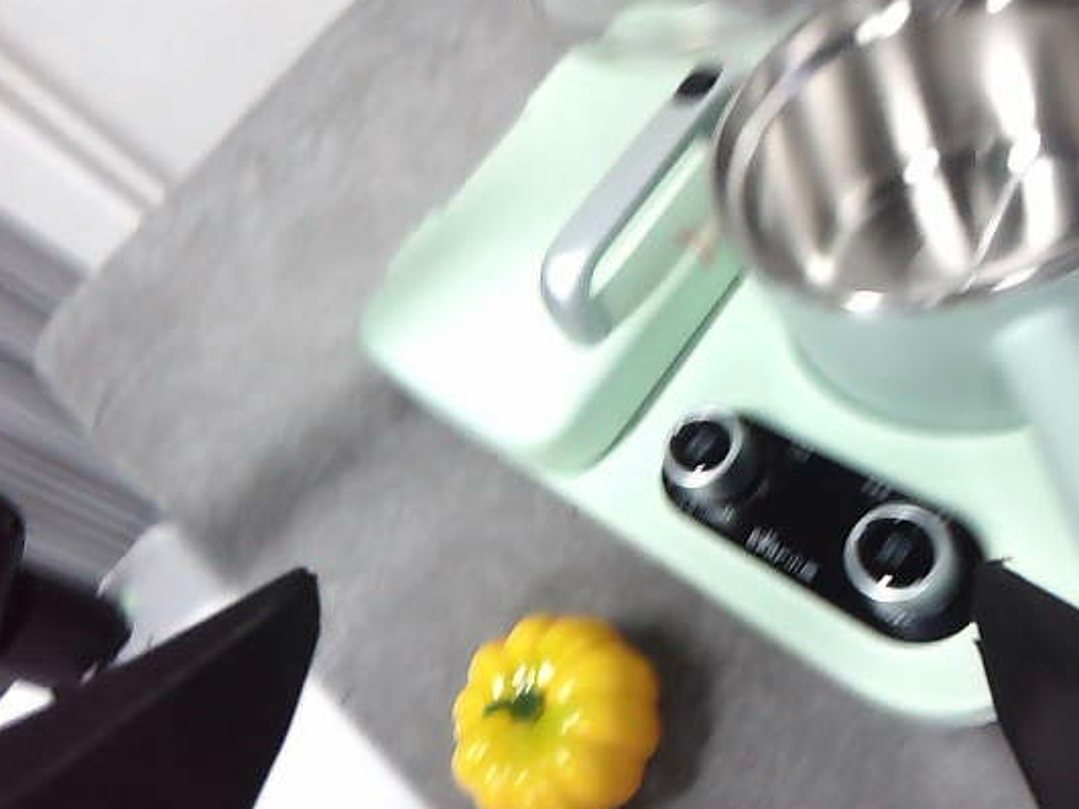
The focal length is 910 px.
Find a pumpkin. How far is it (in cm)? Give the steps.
Pixel: (557, 724)
Edges: (453, 722), (658, 730)
Apparent size = √((658 − 453)² + (730 − 722)²) = 205 px
Physical size ≈ 8.1 cm
Distance from the camera = focal length × physical size / apparent size = 910 × 8.1 / 205 = 36.0 cm
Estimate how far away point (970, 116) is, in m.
0.32
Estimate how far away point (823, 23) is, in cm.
32.2
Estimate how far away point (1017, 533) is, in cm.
30.2
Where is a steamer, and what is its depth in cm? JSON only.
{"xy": [974, 135], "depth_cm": 31.8}
